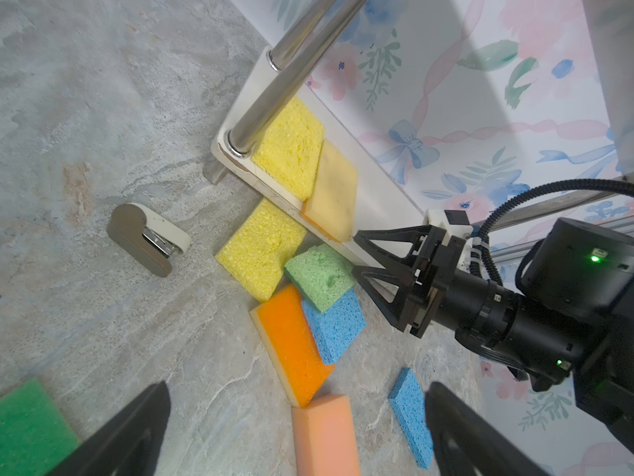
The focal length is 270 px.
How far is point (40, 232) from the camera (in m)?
0.206
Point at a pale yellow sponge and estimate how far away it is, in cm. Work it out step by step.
Pixel: (261, 246)
Opposite edges: (239, 228), (283, 265)
Size in pixels = √((283 − 239)² + (265 − 228)²) = 57 px
Real size ≈ 6.9 cm
Distance from the camera = focal length × real size / size in pixels = 270 × 6.9 / 57 = 32.7 cm
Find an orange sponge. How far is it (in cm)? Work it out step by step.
Pixel: (279, 319)
Opposite edges: (271, 297), (316, 391)
Size in pixels = √((316 − 271)² + (391 − 297)²) = 104 px
Real size ≈ 11.5 cm
Distance from the camera = focal length × real size / size in pixels = 270 × 11.5 / 104 = 29.9 cm
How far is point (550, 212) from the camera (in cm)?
44.3
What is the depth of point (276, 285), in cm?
33.7
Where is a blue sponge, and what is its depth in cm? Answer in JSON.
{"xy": [406, 397], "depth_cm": 43.2}
